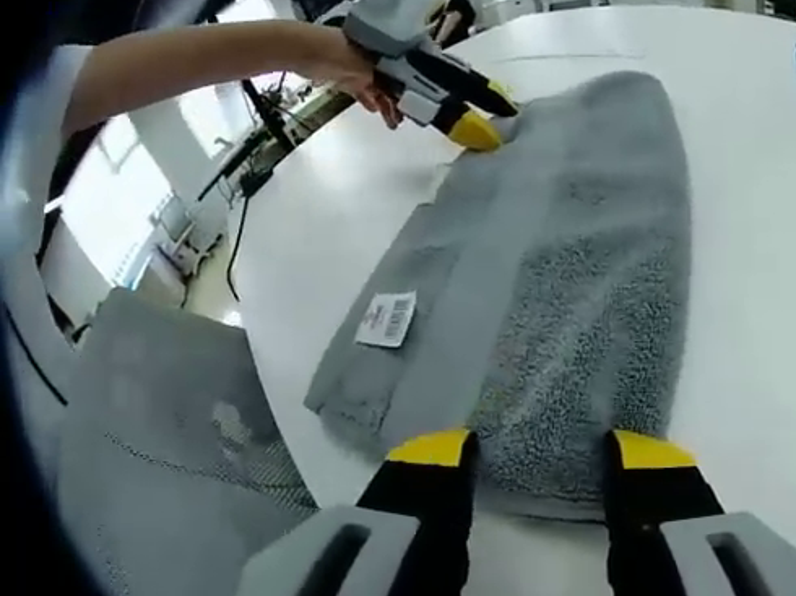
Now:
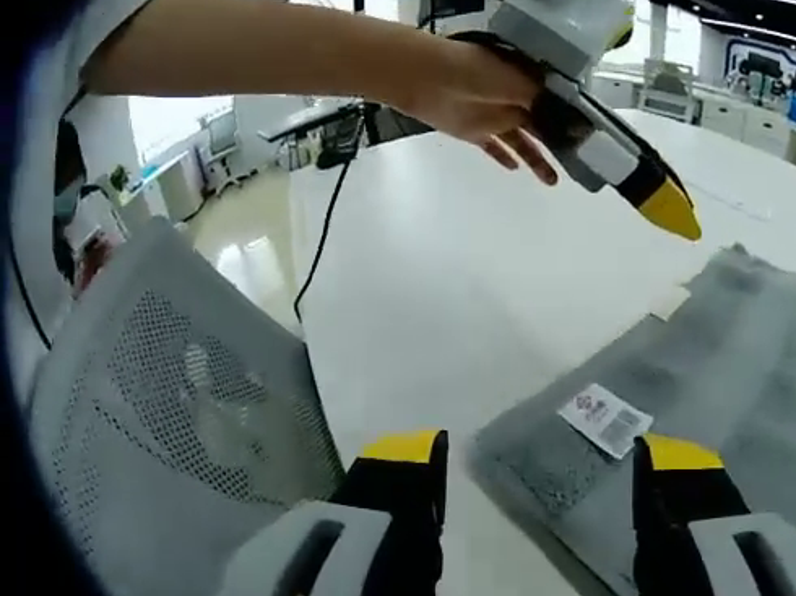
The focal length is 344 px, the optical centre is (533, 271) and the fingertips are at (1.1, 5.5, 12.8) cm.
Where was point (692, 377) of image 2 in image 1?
[474, 234]
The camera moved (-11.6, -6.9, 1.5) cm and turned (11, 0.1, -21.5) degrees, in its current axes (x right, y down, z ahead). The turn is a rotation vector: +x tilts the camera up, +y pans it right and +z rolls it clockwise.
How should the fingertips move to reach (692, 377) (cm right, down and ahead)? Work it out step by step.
In image 1: (474, 234)
Lens distortion: too large to triangulate
Estimated depth ≈ 19.0 cm
Right of the camera ≈ 9.9 cm
Down from the camera ≈ 6.6 cm
From the fingertips = (right, down, depth) - fingertips = (9.9, 6.6, 19.0) - (1.1, 5.5, 12.8) = (8.8, 1.1, 6.2) cm
If I closed now, would that point be between the fingertips? no
